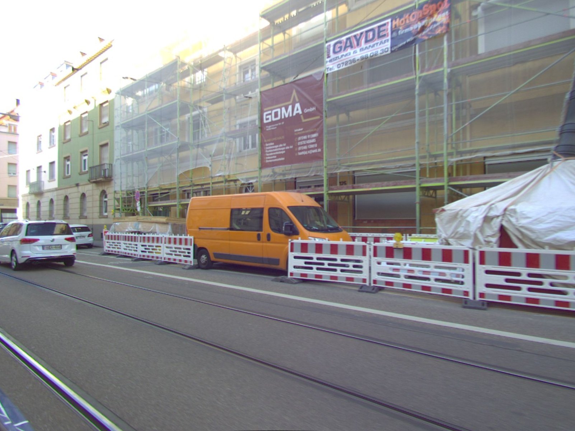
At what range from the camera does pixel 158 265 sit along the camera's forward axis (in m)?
13.2

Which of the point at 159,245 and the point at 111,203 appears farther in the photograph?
the point at 111,203

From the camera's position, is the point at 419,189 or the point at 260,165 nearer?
the point at 419,189

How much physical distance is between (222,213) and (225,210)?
226mm

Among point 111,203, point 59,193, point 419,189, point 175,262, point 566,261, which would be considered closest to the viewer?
point 566,261

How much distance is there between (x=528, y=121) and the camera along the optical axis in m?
10.0

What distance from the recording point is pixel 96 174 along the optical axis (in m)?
27.7

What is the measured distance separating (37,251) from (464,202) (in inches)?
510

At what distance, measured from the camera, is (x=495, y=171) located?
34.9ft

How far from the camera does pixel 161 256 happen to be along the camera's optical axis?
44.3ft

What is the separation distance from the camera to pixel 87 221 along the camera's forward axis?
94.5ft

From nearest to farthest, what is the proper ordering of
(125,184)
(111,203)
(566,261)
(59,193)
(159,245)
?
(566,261)
(159,245)
(125,184)
(111,203)
(59,193)

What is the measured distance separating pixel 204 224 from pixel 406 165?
651 centimetres

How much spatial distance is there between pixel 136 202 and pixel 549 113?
59.3 feet

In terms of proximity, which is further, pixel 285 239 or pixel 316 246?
pixel 285 239

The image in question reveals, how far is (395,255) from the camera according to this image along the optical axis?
7735mm

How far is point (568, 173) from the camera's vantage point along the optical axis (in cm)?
690

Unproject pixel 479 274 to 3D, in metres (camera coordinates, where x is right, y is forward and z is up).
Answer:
(4.71, 8.97, -1.42)

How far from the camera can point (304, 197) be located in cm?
1084

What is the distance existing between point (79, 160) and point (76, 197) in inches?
126

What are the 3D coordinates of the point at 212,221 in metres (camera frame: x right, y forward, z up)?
(-2.43, 11.51, -0.18)

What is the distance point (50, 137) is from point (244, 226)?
111ft

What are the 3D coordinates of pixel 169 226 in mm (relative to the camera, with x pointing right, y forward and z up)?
(-5101, 15268, -461)
